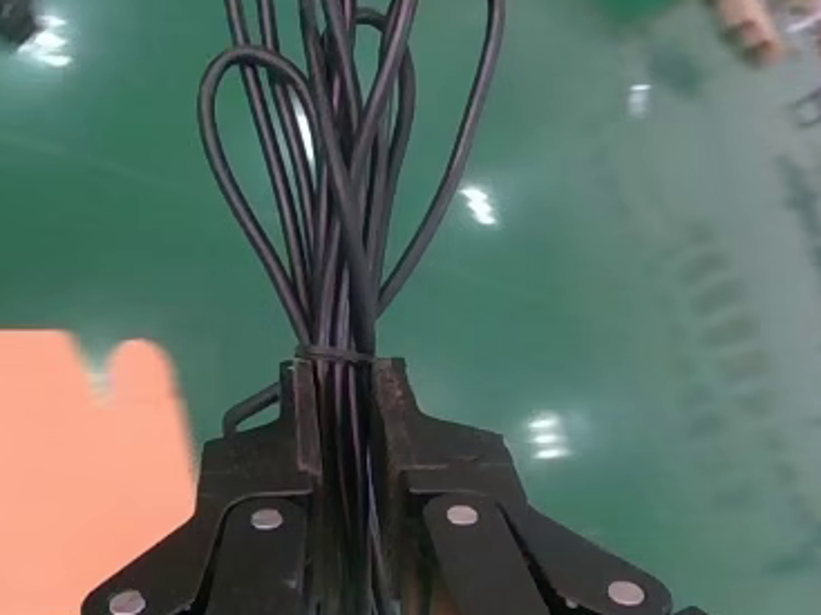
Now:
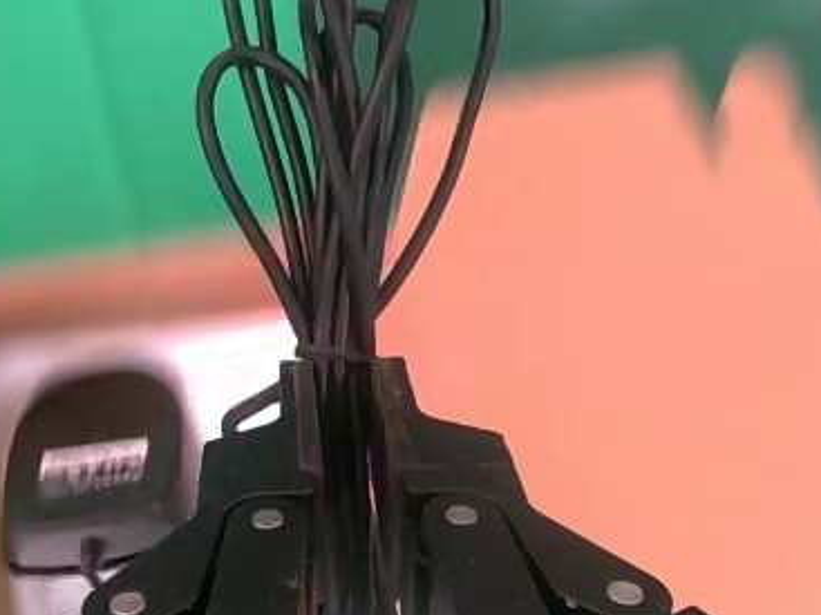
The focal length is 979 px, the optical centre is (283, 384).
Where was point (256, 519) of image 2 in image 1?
on the gripper
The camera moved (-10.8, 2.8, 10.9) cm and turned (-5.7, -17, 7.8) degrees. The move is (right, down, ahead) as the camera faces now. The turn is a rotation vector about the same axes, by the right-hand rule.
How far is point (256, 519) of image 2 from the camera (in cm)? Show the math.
In image 1: it moves with the camera, so can't triangulate
Depth ≈ 11.3 cm
